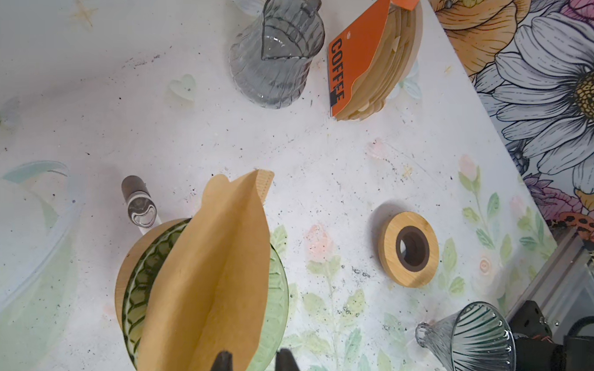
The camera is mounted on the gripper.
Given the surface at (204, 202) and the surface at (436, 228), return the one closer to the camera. the surface at (204, 202)
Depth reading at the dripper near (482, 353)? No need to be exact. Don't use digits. four hundred eight millimetres
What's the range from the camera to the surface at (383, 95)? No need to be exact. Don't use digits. four hundred forty-four millimetres
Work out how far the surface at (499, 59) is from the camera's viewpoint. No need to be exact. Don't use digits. six hundred forty-nine millimetres
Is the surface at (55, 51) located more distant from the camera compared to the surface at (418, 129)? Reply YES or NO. NO
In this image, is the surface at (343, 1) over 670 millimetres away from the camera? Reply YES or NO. NO
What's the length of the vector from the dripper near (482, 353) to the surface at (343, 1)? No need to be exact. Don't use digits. five hundred twenty-six millimetres
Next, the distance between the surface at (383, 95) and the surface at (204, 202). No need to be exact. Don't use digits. three hundred seventy-two millimetres
